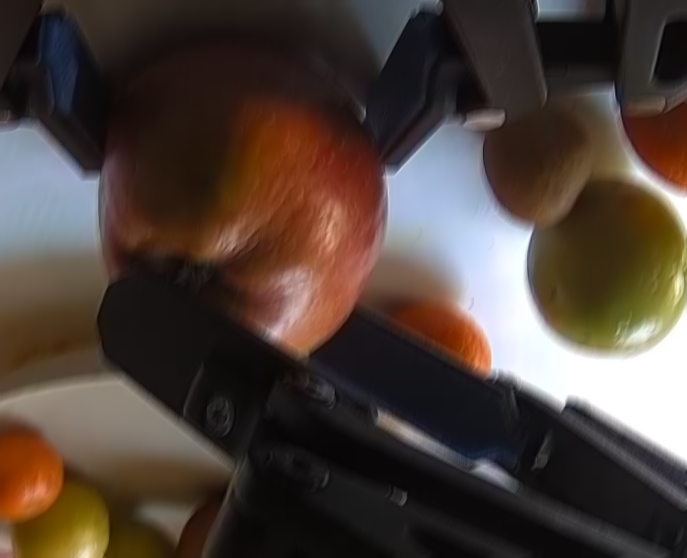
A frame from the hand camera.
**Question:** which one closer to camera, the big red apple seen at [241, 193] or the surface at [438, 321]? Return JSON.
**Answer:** {"answer": "big red apple seen at [241, 193]"}

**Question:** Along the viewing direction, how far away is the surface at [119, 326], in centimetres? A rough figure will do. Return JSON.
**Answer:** {"answer_cm": 11}

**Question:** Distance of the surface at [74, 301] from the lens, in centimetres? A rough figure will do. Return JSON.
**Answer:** {"answer_cm": 21}

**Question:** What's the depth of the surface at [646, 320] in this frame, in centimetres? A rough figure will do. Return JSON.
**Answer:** {"answer_cm": 17}

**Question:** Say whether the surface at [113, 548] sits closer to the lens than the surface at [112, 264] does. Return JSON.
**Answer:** {"answer": false}

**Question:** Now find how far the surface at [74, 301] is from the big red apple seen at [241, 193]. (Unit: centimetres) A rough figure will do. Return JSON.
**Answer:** {"answer_cm": 12}

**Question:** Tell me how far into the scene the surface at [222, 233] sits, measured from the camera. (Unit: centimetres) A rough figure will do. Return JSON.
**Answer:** {"answer_cm": 11}

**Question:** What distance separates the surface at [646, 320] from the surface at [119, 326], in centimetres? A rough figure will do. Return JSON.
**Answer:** {"answer_cm": 13}

